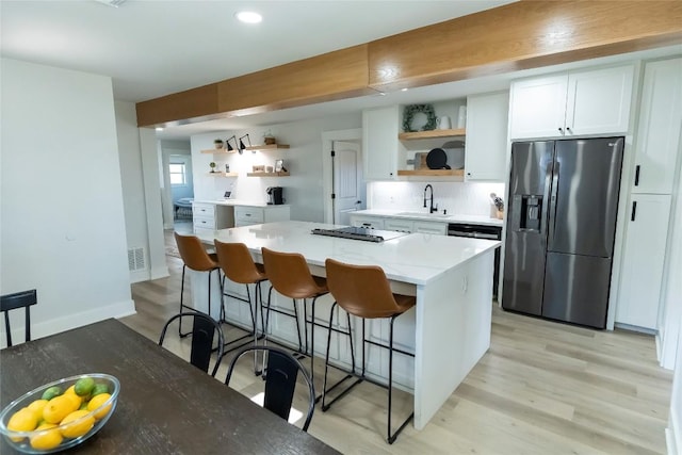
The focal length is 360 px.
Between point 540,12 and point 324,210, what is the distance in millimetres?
4589

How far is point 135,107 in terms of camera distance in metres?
4.67

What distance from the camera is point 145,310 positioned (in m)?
3.89

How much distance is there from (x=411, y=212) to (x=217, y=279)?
281cm

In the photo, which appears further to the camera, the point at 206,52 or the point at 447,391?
the point at 206,52

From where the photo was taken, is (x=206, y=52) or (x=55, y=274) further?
(x=55, y=274)

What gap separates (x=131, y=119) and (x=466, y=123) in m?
4.19

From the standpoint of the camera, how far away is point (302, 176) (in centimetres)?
657

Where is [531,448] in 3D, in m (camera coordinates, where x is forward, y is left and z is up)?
(1.91, -1.00, -1.16)

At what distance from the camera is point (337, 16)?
219 centimetres

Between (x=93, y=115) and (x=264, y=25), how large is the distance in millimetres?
2156

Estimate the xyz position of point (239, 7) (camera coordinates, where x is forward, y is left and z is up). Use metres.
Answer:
(2.07, 0.58, 1.25)

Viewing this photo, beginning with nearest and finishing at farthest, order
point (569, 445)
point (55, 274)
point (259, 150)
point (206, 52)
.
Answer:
point (569, 445) < point (206, 52) < point (55, 274) < point (259, 150)

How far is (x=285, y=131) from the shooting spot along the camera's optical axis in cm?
668

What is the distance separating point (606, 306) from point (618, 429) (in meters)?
1.58

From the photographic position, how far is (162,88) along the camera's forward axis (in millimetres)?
3859

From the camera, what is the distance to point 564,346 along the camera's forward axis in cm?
305

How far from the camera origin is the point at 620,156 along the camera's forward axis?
3.11 metres

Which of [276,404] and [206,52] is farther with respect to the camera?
[206,52]

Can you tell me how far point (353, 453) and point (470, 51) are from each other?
2368mm

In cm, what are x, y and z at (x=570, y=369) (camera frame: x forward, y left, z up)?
(269, -170, -105)

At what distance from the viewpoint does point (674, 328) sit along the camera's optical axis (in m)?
2.61

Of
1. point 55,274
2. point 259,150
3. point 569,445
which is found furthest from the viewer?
point 259,150
